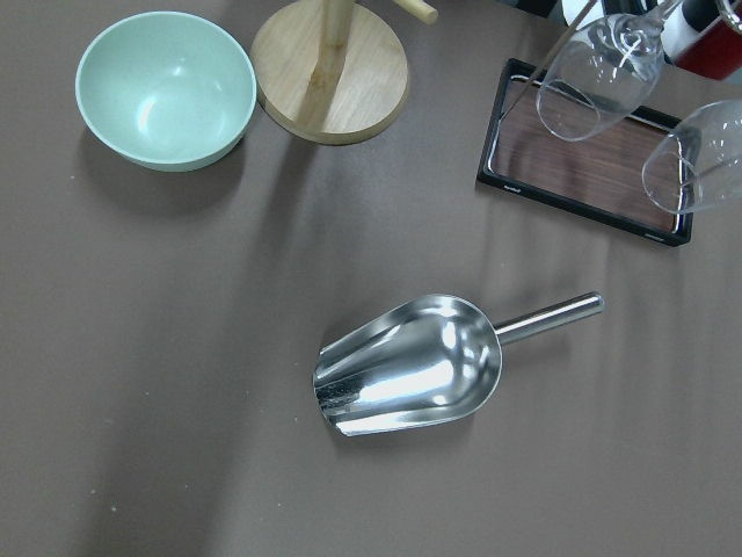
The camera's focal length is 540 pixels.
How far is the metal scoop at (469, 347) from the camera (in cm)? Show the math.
True size ≈ 24.4 cm
Endpoints: (318, 398), (603, 303)
Size in the image = √((603 - 318)² + (398 - 303)²) = 300 px
Depth = focal length · true size / size in the image = 540 · 24.4 / 300 = 43.9 cm
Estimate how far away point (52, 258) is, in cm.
42.7
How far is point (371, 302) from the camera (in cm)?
46.0
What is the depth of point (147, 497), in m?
0.39
